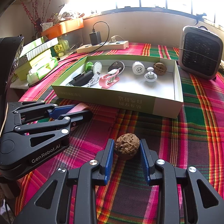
Which is the more faraway one, the plaid cloth at 212,129 or the brown walnut at 126,146? Answer in a sentence. Answer: The plaid cloth is farther.
narrower than 56 mm, the brown walnut at 126,146? Answer: Yes
